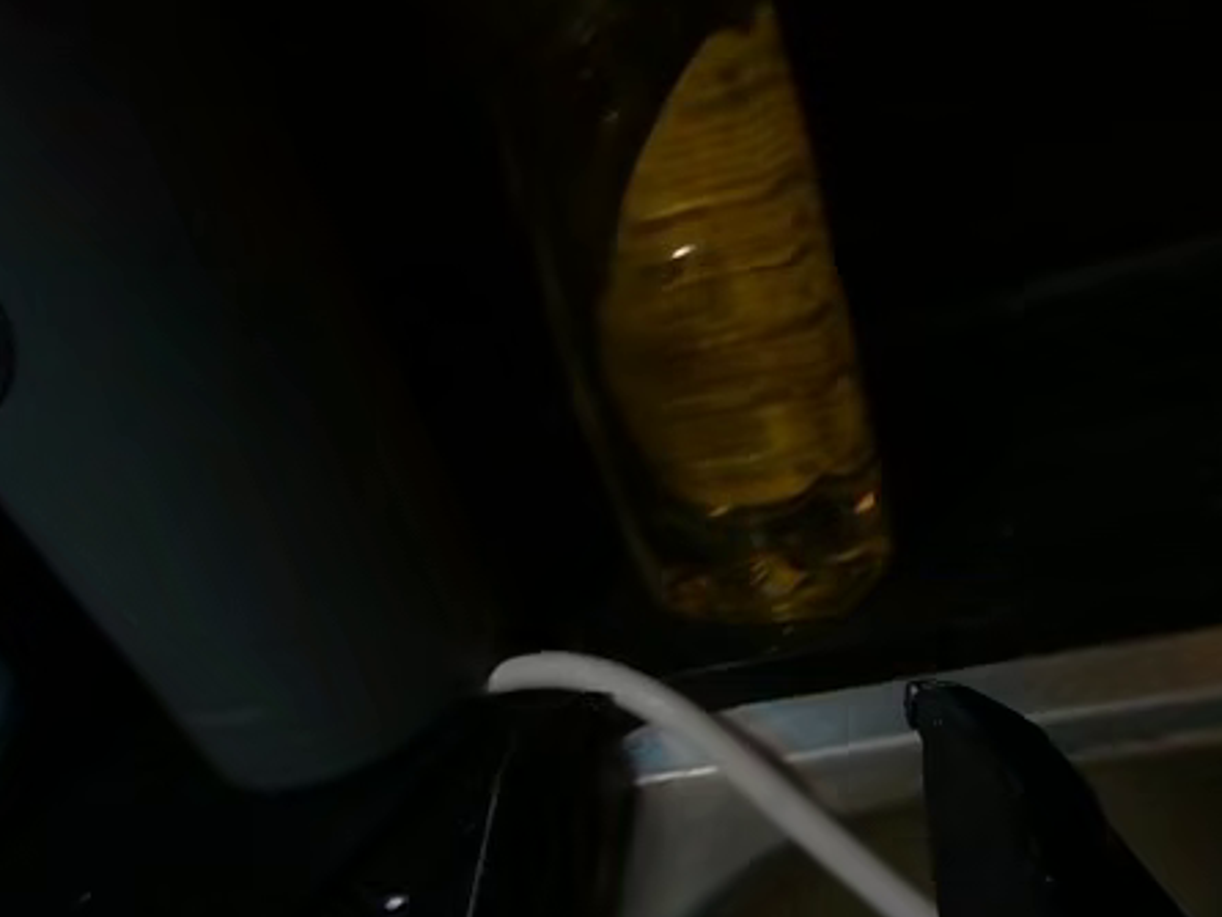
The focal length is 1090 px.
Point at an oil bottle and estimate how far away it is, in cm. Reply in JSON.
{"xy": [638, 86], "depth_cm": 27.0}
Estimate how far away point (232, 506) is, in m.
0.275
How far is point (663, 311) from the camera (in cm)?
30.3
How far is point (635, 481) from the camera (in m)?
0.336
